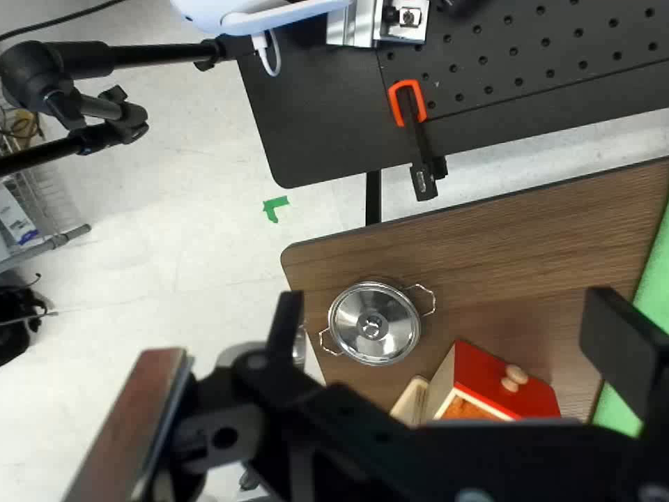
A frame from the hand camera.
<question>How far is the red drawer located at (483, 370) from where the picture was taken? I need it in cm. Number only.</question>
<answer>52.8</answer>
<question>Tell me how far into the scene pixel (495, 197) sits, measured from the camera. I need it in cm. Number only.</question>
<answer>50.9</answer>
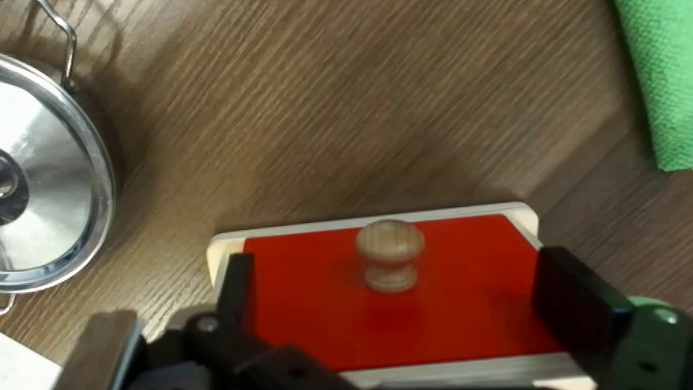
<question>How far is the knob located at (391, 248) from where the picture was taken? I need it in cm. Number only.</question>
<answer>17.8</answer>
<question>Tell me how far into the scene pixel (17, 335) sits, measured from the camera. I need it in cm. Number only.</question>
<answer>25.8</answer>
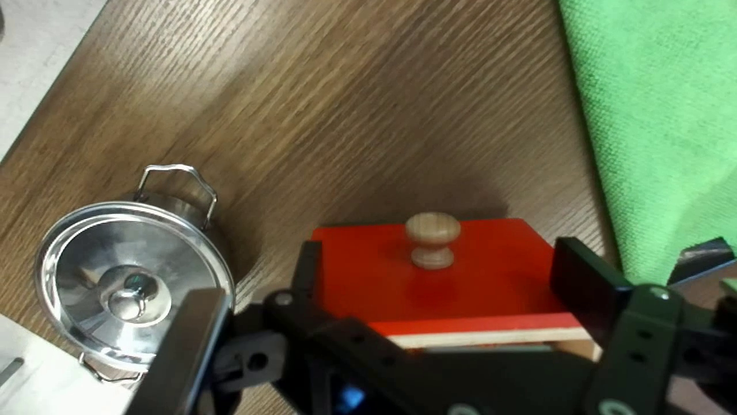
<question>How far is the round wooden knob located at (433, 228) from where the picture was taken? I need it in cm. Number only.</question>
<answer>18.3</answer>
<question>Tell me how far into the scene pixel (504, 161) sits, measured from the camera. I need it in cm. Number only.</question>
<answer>22.7</answer>
